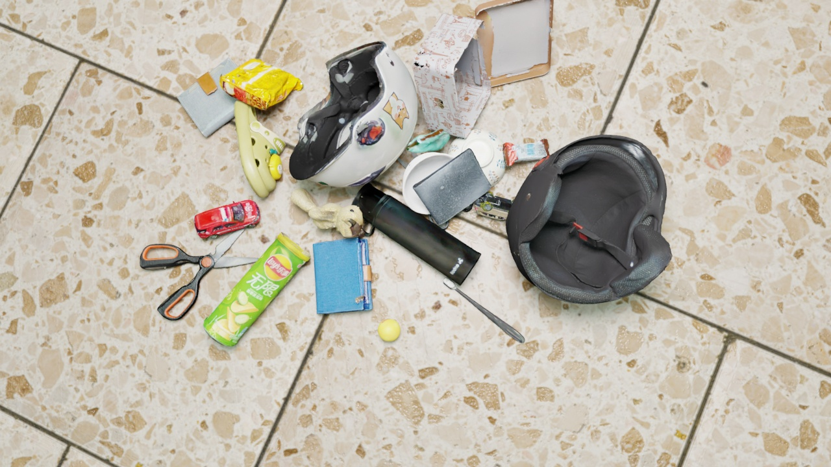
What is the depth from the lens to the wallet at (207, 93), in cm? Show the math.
Edge pixels: (181, 105), (236, 64)
True span parallel to the image plane ≈ 13.2 cm
Span in pixels = sqrt((236 - 181)^2 + (105 - 64)^2) = 69 px
Focal length ≈ 600 px
Depth = focal length * true span / span in pixels = 600 * 13.2 / 69 = 114.8 cm
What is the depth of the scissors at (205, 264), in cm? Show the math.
Edge pixels: (143, 269), (243, 229)
True span parallel to the image plane ≈ 20.0 cm
Span in pixels = sqrt((243 - 143)^2 + (269 - 229)^2) = 108 px
Depth = focal length * true span / span in pixels = 600 * 20.0 / 108 = 111.1 cm
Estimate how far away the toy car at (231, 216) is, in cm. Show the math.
Edge pixels: (195, 229), (259, 210)
True span parallel to the image plane ≈ 12.3 cm
Span in pixels = sqrt((259 - 195)^2 + (229 - 210)^2) = 67 px
Depth = focal length * true span / span in pixels = 600 * 12.3 / 67 = 110.1 cm
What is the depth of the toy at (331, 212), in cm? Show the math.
Edge pixels: (290, 198), (363, 222)
True span parallel to the image plane ≈ 13.8 cm
Span in pixels = sqrt((363 - 290)^2 + (222 - 198)^2) = 77 px
Depth = focal length * true span / span in pixels = 600 * 13.8 / 77 = 107.5 cm
